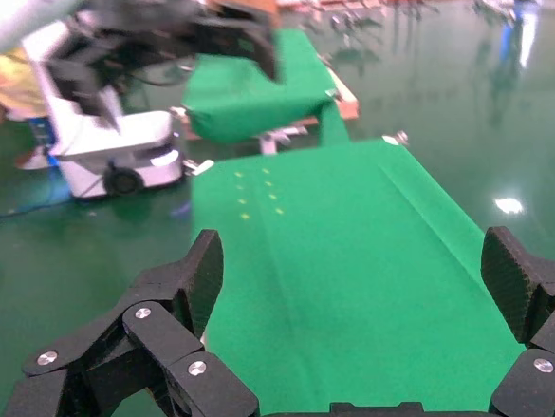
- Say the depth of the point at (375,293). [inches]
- Roughly 25.6 in.
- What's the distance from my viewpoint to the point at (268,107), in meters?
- Roughly 1.345 m.
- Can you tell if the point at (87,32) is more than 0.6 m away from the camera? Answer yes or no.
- No
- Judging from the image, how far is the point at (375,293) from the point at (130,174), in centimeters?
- That's roughly 144.6 cm.
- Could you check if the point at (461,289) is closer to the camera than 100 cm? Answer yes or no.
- Yes
